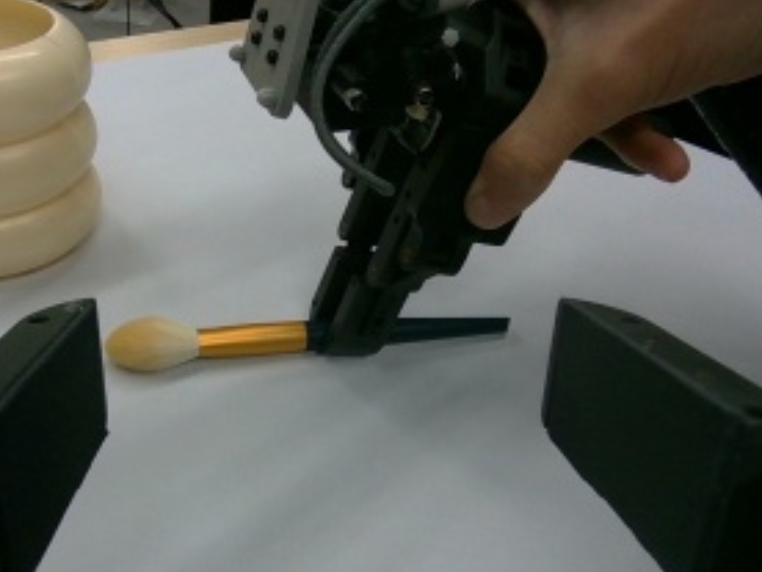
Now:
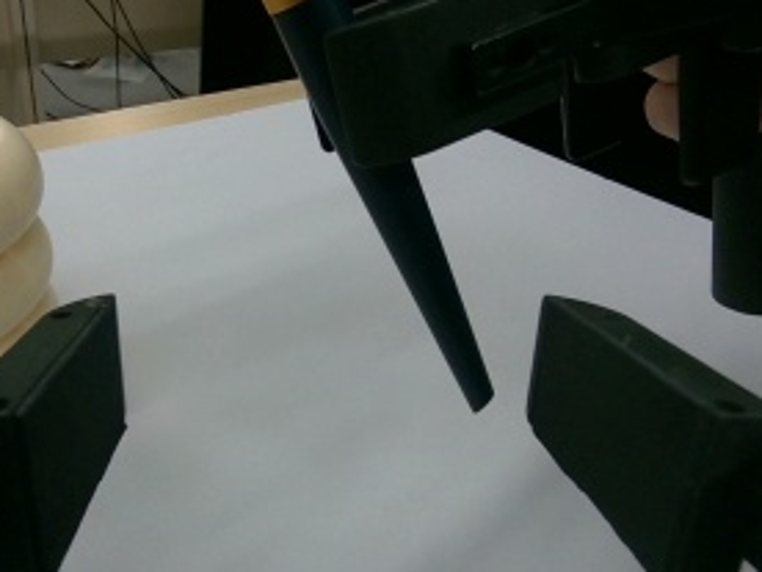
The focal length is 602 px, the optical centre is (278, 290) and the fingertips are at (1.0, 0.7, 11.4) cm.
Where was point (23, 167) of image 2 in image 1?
[78, 48]
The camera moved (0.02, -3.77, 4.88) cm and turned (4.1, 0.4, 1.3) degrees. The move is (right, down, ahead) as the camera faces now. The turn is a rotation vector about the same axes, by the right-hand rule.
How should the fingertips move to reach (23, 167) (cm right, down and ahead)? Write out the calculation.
In image 1: (78, 48)
Lens distortion: small
Without the rotation = (78, 48) rotated by (-4.1, -0.4, -1.3) degrees = (74, 101)
Parallax in y = 101 - 167 = -66 px
Pixels from centre = 101 - 290 = -189 px
Depth = (focal length * move down - pixels from centre * move ahead) / parallax = (602 * (-3.77) - (-189) * 4.88) / (-66) = (-2269.54 - (-922.32)) / (-66) = -1347.22 / (-66) = 20.4 cm
Right of the camera = (x - centre x) * depth / focal length = (23 - 278) * 20.4 / 602 = -8.6 cm
Down from the camera = (y - centre y) * depth / focal length = (167 - 290) * 20.4 / 602 = -4.2 cm
From the fingertips = (right, down, depth) - fingertips = (-8.6, -4.2, 20.4) - (1.0, 0.7, 11.4) = (-9.6, -4.9, 9.0) cm
Would the fingertips close on that exact spot? no
